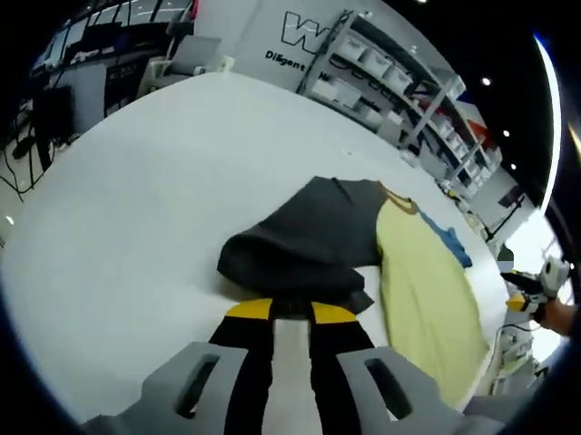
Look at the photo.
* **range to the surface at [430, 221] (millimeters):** 415
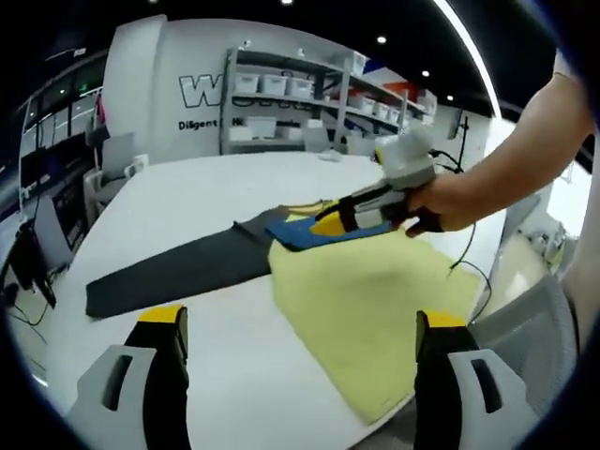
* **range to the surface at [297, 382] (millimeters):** 149
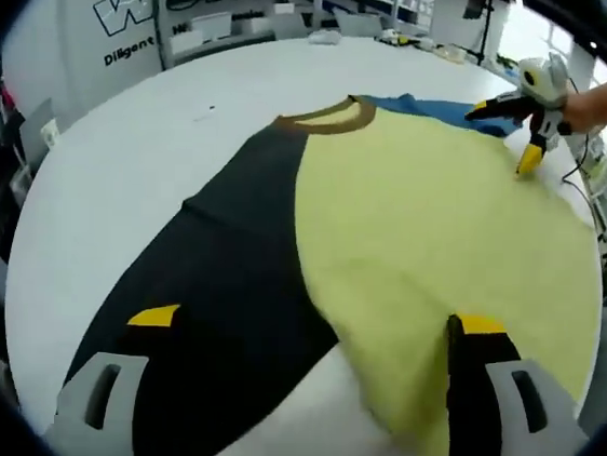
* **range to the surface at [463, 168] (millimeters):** 192
